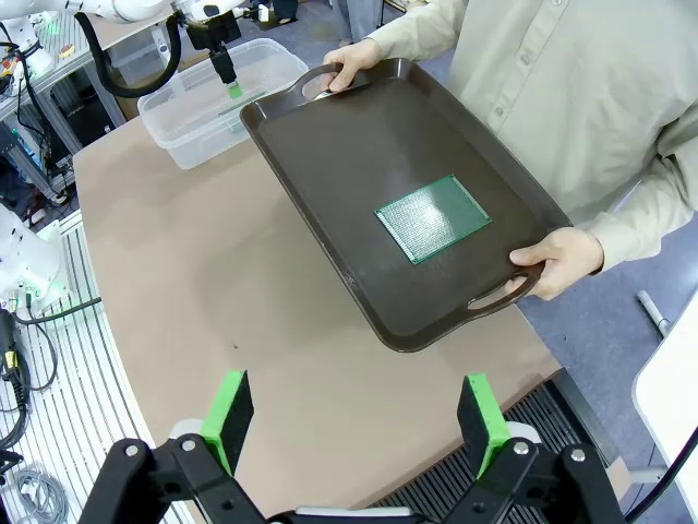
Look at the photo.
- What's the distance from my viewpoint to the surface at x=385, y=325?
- 414 millimeters
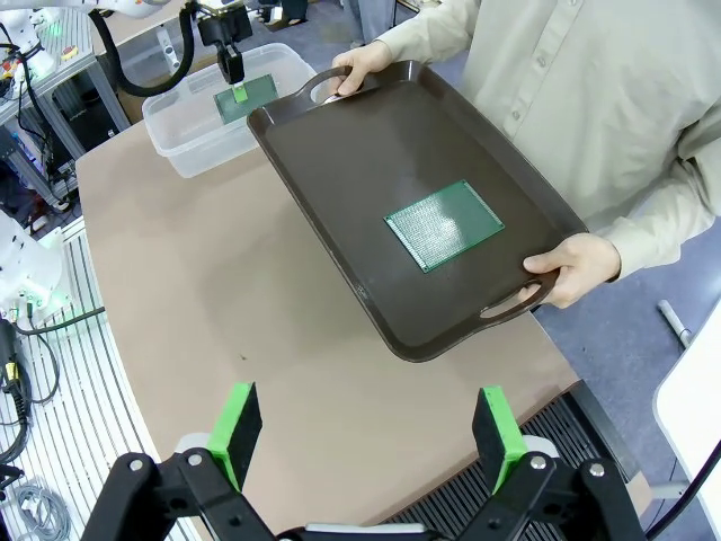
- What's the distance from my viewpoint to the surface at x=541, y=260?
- 434 millimeters
